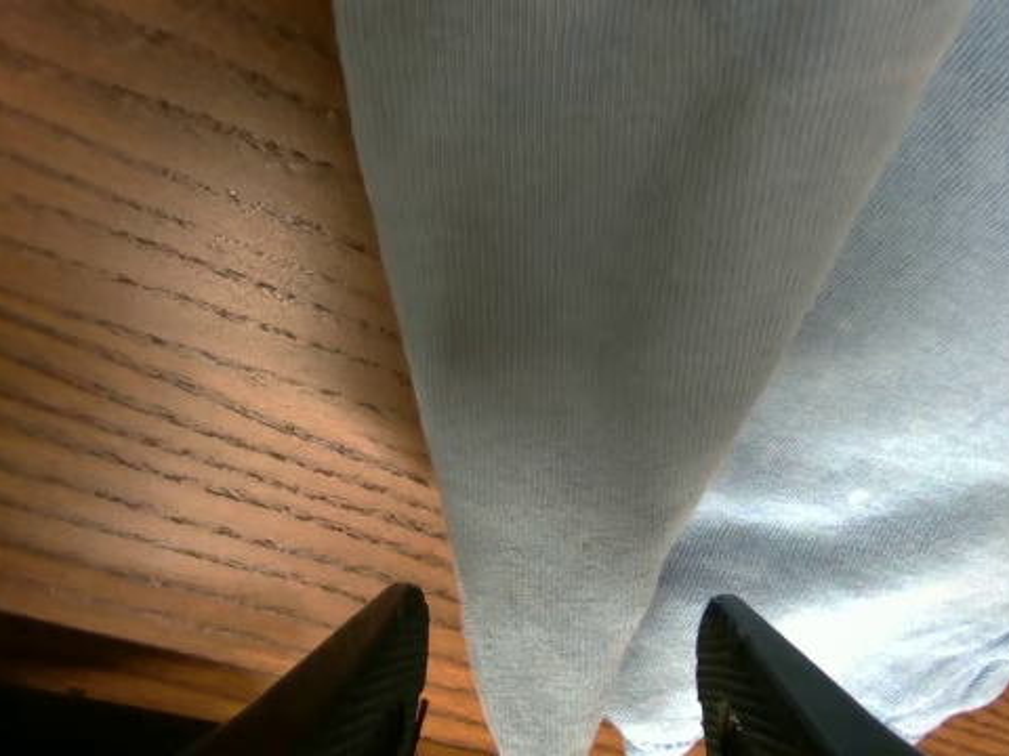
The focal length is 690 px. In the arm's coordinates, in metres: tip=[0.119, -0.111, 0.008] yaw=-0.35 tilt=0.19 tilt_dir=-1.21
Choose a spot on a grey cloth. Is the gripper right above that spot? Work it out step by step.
Grey cloth: pixel (970, 494)
Where the gripper would land: (553, 562)
Error right in the picture ≈ 0.074 m
Error up in the picture ≈ -0.003 m
Picture right, in the arm's axes = (cos(yaw), sin(yaw)) = (cos(-0.35), sin(-0.35)) = (0.939, -0.343)
Picture up, in the arm's axes = (-sin(yaw), cos(yaw)) = (0.343, 0.939)
Move = error right × picture right + error up × picture up = 0.074 × (0.939, -0.343) + (-0.003) × (0.343, 0.939) = (0.068, -0.028) m
Goal = tip + move = (0.119, -0.111) + (0.068, -0.028) = (0.187, -0.139) m
Length of the move = √(0.068² + (-0.028)²) = 0.074 m
Lined up (within 0.02 m)? 0.074 ≥ 0.02, so no
